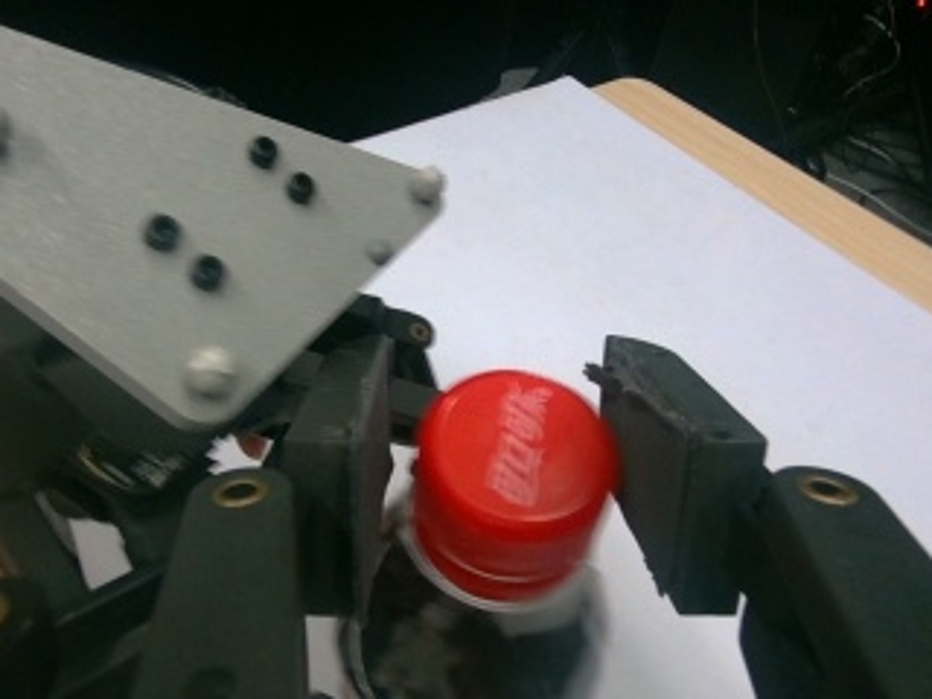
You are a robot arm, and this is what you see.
In reality, the red cap is 0.03 m wide.
